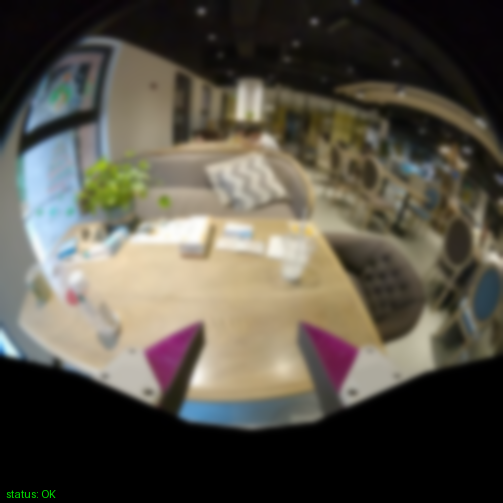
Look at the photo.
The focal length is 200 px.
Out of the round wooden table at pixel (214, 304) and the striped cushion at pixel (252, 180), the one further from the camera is the striped cushion.
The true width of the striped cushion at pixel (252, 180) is 17 inches.
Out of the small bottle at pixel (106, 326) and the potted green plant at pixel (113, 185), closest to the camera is the small bottle.
